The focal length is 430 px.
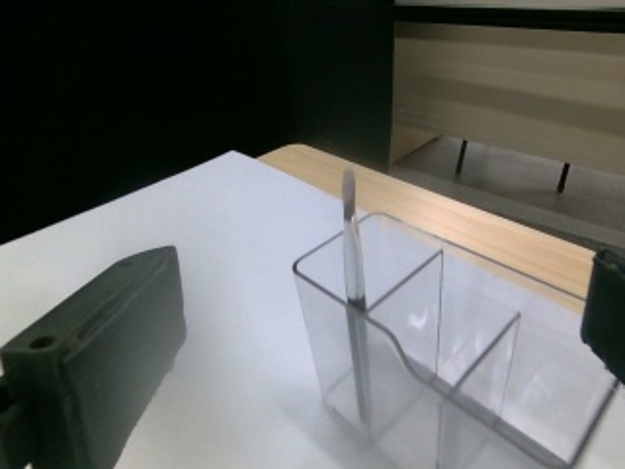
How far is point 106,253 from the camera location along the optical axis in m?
0.413

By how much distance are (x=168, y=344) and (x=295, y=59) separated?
39.36 inches

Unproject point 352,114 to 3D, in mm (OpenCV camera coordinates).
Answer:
(116, -342, 1201)

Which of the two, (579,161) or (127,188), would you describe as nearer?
(127,188)

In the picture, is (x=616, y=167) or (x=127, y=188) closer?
(x=127, y=188)

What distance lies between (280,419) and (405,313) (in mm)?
103

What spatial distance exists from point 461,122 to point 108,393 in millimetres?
1557

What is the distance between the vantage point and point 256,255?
377 millimetres

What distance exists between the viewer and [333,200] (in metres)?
0.435

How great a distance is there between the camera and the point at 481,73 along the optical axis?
1.316m

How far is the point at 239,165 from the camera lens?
53.7 cm

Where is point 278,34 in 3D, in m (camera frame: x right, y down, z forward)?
(-0.073, -0.437, 0.930)

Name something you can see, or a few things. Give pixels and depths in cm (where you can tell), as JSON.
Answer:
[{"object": "box", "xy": [440, 374]}, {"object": "standing pen", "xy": [356, 294], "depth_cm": 16.5}]

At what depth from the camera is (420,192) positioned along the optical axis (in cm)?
46.9

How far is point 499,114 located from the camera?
1339 millimetres

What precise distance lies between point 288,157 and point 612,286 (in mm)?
543

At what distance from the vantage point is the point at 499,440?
0.132 m

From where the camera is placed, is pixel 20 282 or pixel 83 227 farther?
pixel 83 227
